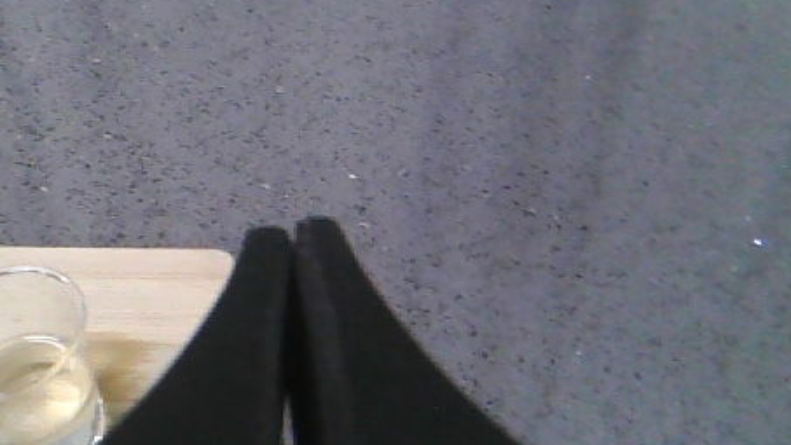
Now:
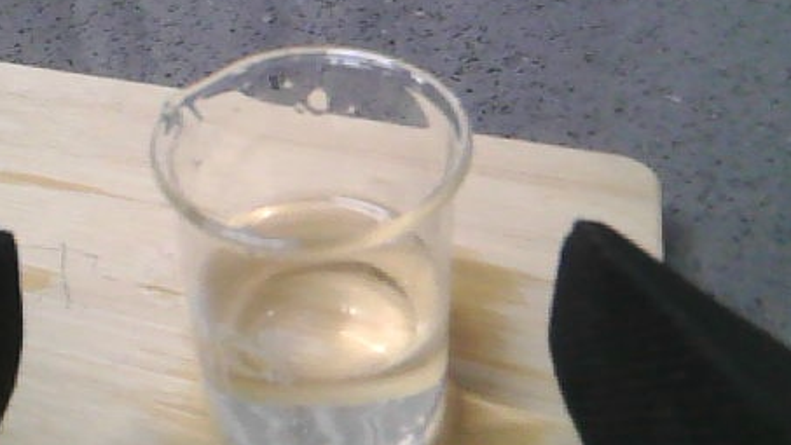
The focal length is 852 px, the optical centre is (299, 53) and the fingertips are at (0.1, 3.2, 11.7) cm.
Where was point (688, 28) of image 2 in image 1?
[282, 126]
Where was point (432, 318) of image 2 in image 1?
[85, 390]
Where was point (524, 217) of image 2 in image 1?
[156, 304]
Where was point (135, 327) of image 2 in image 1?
out of view
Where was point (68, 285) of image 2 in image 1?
out of view
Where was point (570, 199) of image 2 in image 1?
[183, 286]
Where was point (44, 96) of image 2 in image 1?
out of view
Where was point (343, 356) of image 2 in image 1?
[46, 421]
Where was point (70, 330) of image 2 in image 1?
out of view
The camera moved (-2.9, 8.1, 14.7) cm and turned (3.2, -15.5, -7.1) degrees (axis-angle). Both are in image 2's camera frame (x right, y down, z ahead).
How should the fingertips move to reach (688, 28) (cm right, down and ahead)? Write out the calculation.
Same point in image 1: (282, 126)
Lens distortion: small
Corrected for the turn = (282, 126) rotated by (-3.2, 15.5, 7.1) degrees = (505, 189)
Disparity in x = 505 − 688 = -183 px
Pixels from centre = 505 − 299 = 206 px
Depth = (focal length × move right − pixels from centre × move ahead) ÷ disparity = (852 × (-2.9) − 206 × 14.7) ÷ (-183) = (-2470.8 − 3028.2) ÷ (-183) = -5499 ÷ (-183) = 30.0 cm
Right of the camera = (x − centre x) × depth ÷ focal length = (688 − 299) × 30.0 ÷ 852 = 13.7 cm
Down from the camera = (y − centre y) × depth ÷ focal length = (28 − 53) × 30.0 ÷ 852 = -0.9 cm
From the fingertips = (right, down, depth) − fingertips = (13.7, -0.9, 30.0) − (0.1, 3.2, 11.7) = (13.6, -4.1, 18.3) cm
Would closing now pinch that exact spot? no
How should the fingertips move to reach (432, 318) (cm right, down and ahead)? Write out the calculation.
Same point in image 1: (85, 390)
Lens distortion: small
Corrected for the turn = (85, 390) rotated by (-3.2, 15.5, 7.1) degrees = (275, 418)
Disparity in x = 275 − 432 = -157 px
Pixels from centre = 275 − 299 = -24 px
Depth = (focal length × move right − pixels from centre × move ahead) ÷ disparity = (852 × (-2.9) − (-24) × 14.7) ÷ (-157) = (-2470.8 − (-352.8)) ÷ (-157) = -2118 ÷ (-157) = 13.5 cm
Right of the camera = (x − centre x) × depth ÷ focal length = (432 − 299) × 13.5 ÷ 852 = 2.1 cm
Down from the camera = (y − centre y) × depth ÷ focal length = (318 − 53) × 13.5 ÷ 852 = 4.2 cm
From the fingertips = (right, down, depth) − fingertips = (2.1, 4.2, 13.5) − (0.1, 3.2, 11.7) = (2.0, 1.0, 1.8) cm
Would closing now pinch that exact spot? maybe
